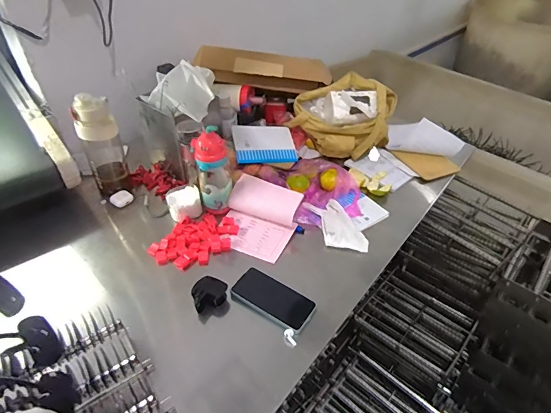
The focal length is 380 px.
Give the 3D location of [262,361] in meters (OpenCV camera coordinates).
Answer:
(-0.033, 0.400, 0.987)

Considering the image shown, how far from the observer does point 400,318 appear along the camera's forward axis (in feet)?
3.926

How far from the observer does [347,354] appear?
1.261 metres

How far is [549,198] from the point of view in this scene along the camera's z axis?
1.165 m

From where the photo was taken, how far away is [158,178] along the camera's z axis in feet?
3.398

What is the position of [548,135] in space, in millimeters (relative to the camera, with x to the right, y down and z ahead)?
(1207, -313, 1615)

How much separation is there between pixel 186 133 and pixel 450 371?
0.969 m

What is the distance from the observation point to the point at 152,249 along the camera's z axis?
846 millimetres

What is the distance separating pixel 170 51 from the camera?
1152 millimetres

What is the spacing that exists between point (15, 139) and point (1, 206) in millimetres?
197

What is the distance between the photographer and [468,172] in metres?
1.374

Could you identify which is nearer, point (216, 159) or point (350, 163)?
point (216, 159)

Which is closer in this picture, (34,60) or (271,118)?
(34,60)

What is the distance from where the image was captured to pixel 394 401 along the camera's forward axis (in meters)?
1.152

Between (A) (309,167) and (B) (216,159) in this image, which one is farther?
(A) (309,167)

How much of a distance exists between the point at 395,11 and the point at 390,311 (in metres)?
1.522

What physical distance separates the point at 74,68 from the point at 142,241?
19.67 inches

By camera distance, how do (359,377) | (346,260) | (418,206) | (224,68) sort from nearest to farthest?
(346,260) < (418,206) < (224,68) < (359,377)

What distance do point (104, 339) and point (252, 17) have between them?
3.733ft

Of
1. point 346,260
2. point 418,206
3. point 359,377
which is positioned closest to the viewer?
point 346,260

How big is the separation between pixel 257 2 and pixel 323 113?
1.649 feet

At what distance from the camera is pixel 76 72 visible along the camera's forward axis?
3.389 feet

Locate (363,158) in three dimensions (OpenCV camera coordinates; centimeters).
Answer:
(26.1, -14.0, 111.2)
